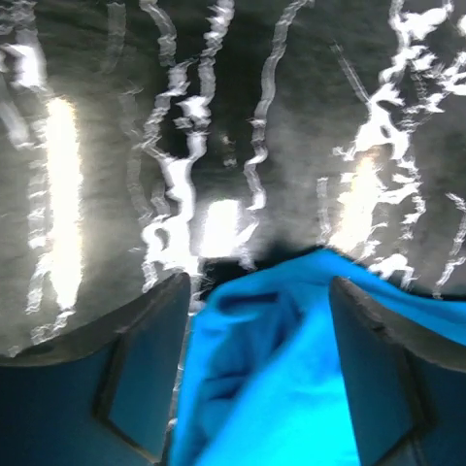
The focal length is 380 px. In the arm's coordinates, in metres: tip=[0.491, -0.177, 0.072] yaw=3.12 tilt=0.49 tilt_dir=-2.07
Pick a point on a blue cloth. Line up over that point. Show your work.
Blue cloth: pixel (264, 400)
Where the gripper would land: (236, 231)
Error right in the image ≈ 0.008 m
Error up in the image ≈ -0.081 m
Image right, in the arm's axes = (cos(yaw), sin(yaw)) = (cos(3.12), sin(3.12)) = (-1.000, 0.022)
Image up, in the arm's axes = (-sin(yaw), cos(yaw)) = (-0.022, -1.000)
Move = error right × image right + error up × image up = 0.008 × (-1.000, 0.022) + (-0.081) × (-0.022, -1.000) = (-0.006, 0.081) m
Goal = tip + move = (0.491, -0.177) + (-0.006, 0.081) = (0.485, -0.096) m
Length of the move = √((-0.006)² + 0.081²) = 0.081 m
Lined up before the move (within 0.02 m)? 0.081 ≥ 0.02, so no
